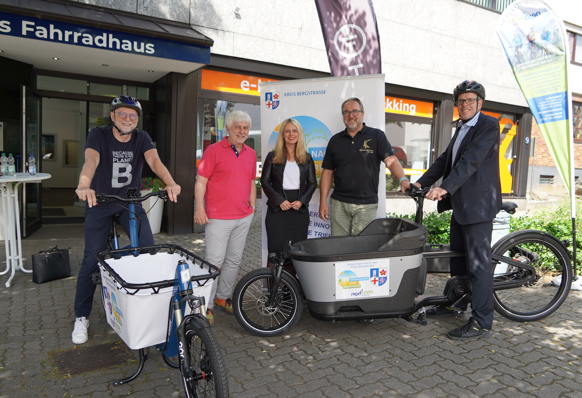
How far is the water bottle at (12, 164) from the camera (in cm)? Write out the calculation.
Edges: (10, 153), (12, 175)
Physical span ~ 26.5 cm
Span in pixels = sqrt((12 - 10)**2 + (175 - 153)**2) = 22 px
Focal length ~ 420 px
Distance = focal length * physical span / span in pixels = 420 * 26.5 / 22 = 505.9 cm
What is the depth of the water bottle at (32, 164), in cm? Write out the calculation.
Edges: (31, 153), (32, 175)
Physical span ~ 29.3 cm
Span in pixels = sqrt((32 - 31)**2 + (175 - 153)**2) = 22 px
Distance = focal length * physical span / span in pixels = 420 * 29.3 / 22 = 559.4 cm
